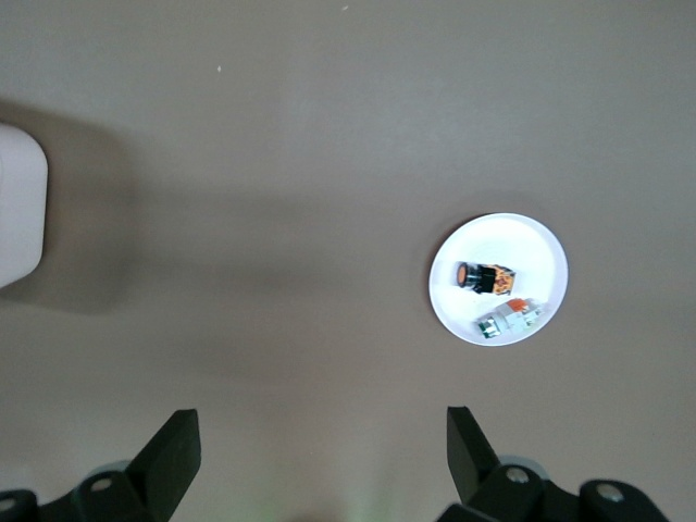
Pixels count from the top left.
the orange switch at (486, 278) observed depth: 54.5 cm
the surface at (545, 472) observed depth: 65.0 cm
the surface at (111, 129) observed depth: 52.6 cm
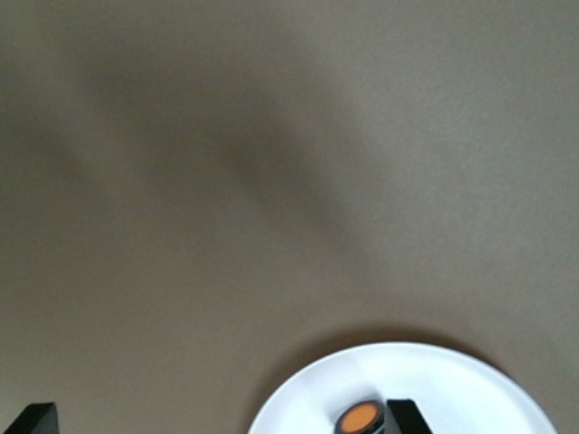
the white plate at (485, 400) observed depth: 31.6 cm
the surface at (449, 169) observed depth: 30.3 cm
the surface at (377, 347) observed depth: 31.3 cm
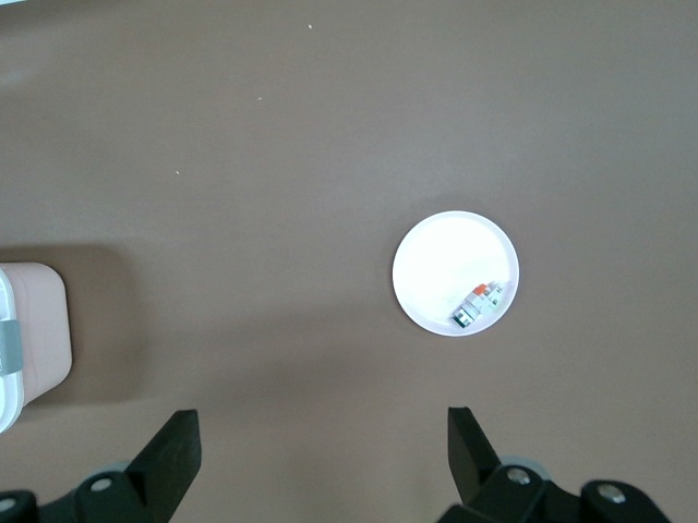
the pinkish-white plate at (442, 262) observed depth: 63.0 cm
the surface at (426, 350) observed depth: 64.4 cm
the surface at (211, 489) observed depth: 67.1 cm
